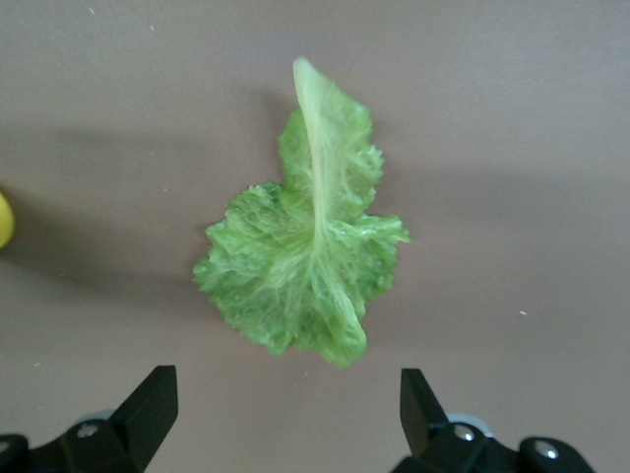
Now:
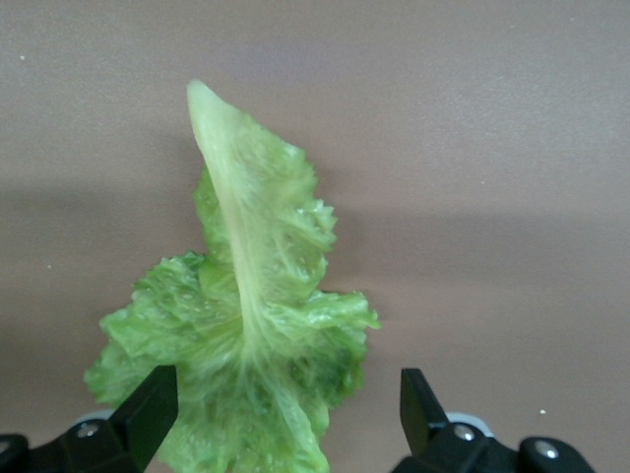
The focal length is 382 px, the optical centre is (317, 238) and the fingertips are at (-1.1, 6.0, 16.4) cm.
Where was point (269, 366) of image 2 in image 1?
[328, 266]
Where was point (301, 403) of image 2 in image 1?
[347, 295]
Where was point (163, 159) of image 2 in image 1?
[253, 109]
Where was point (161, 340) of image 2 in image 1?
[251, 245]
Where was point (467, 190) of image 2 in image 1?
[481, 141]
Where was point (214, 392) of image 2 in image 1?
[286, 284]
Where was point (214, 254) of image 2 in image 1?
[290, 183]
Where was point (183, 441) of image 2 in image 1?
[260, 320]
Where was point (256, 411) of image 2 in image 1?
[317, 298]
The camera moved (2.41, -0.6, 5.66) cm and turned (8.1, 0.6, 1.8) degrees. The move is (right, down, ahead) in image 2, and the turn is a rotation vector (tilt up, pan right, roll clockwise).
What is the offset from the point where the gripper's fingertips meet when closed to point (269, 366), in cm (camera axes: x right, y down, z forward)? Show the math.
Match in image 1: (328, 266)
Lens distortion: small
Without the rotation = (328, 266) rotated by (-8.1, -0.6, -1.8) degrees = (326, 321)
Parallax in x = 326 - 269 = 57 px
Pixels from centre = 326 - 317 = 9 px
Depth = (focal length · move right - pixels from centre · move ahead) / parallax = (382 · 2.41 - 9 · 5.66) / 57 = (920.62 - 50.94) / 57 = 869.68 / 57 = 15.3 cm
Right of the camera = (x - centre x) · depth / focal length = (269 - 317) · 15.3 / 382 = -1.9 cm
Down from the camera = (y - centre y) · depth / focal length = (366 - 238) · 15.3 / 382 = 5.1 cm
Offset = (right, down, depth) - fingertips = (-1.9, 5.1, 15.3) - (-1.1, 6.0, 16.4) = (-0.8, -0.9, -1.1) cm
Between the fingers? yes
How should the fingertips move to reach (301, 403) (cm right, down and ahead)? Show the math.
Match in image 1: (347, 295)
Lens distortion: small
Without the rotation = (347, 295) rotated by (-8.1, -0.6, -1.8) degrees = (347, 351)
Parallax in y = 351 - 403 = -52 px
Pixels from centre = 351 - 238 = 113 px
Depth = (focal length · move down - pixels from centre · move ahead) / parallax = (382 · (-0.6) - 113 · 5.66) / (-52) = (-229.2 - 639.58) / (-52) = -868.78 / (-52) = 16.7 cm
Right of the camera = (x - centre x) · depth / focal length = (301 - 317) · 16.7 / 382 = -0.7 cm
Down from the camera = (y - centre y) · depth / focal length = (403 - 238) · 16.7 / 382 = 7.2 cm
Offset = (right, down, depth) - fingertips = (-0.7, 7.2, 16.7) - (-1.1, 6.0, 16.4) = (0.4, 1.2, 0.3) cm
Between the fingers? maybe
